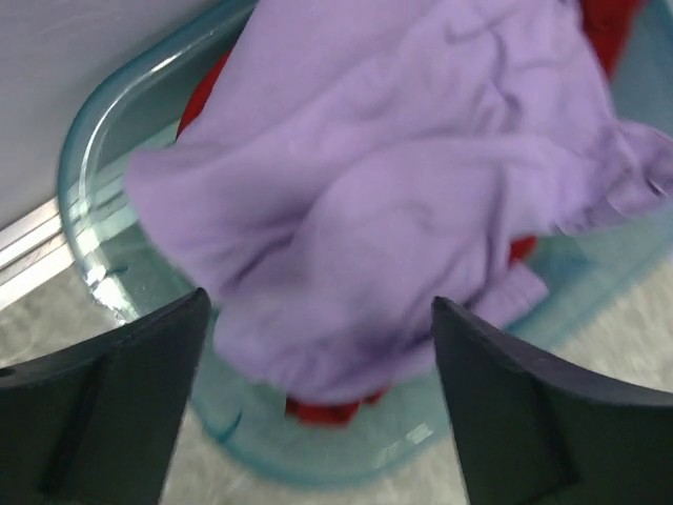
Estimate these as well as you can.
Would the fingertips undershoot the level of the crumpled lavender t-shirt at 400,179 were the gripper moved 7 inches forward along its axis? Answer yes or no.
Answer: No.
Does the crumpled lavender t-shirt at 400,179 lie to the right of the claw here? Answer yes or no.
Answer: Yes.
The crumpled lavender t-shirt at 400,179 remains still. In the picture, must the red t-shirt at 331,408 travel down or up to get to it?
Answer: up
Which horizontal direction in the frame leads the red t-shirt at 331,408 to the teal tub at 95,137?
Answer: left
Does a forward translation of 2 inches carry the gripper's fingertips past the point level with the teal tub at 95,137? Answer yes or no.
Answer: No.
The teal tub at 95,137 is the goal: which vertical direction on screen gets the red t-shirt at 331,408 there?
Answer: up
